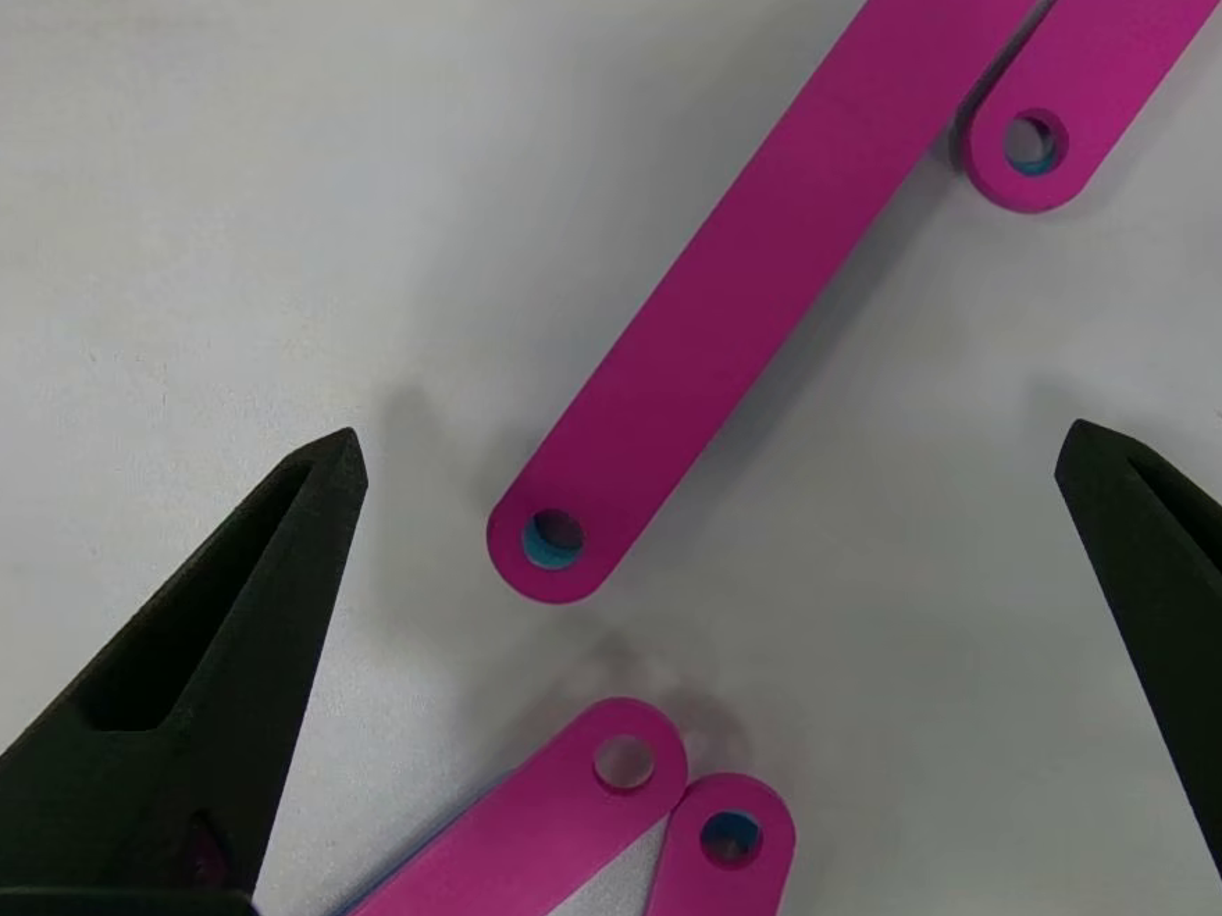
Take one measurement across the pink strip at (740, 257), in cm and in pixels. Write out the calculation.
Physical span ≈ 2.0 cm
Edge pixels: (700, 228), (808, 307)
Apparent span = √((808 − 700)² + (307 − 228)²) = 134 px
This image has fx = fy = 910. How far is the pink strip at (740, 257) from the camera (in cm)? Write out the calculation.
Depth = focal length × physical span ÷ apparent span = 910 × 2.0 ÷ 134 = 13.6 cm
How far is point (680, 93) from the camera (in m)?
0.145
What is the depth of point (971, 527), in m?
0.148
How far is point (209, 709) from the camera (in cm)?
8.1
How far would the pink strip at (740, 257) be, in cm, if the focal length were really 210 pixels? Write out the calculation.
Depth = focal length × physical span ÷ apparent span = 210 × 2.0 ÷ 134 = 3.1 cm
